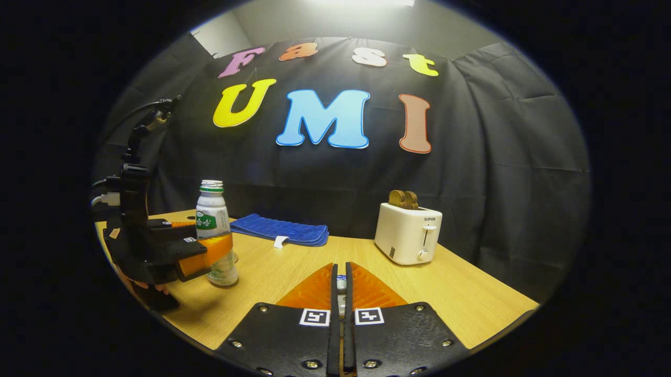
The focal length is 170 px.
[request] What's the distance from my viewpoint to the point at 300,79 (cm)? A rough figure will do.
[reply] 60 centimeters.
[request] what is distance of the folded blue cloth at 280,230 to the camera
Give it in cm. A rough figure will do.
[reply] 53 centimeters.
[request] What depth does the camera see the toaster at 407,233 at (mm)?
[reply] 369 millimeters.
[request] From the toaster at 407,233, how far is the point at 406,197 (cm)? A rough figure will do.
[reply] 15 centimeters.
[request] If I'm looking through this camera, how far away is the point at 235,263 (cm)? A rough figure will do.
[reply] 29 centimeters.
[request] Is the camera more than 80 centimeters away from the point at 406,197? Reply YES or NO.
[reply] NO.
